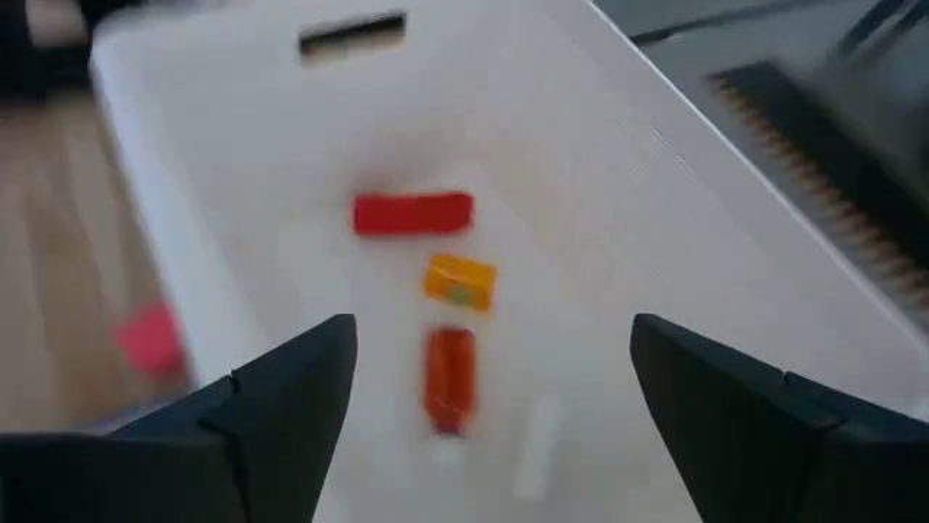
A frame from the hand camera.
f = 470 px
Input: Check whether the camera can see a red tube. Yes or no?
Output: Yes.
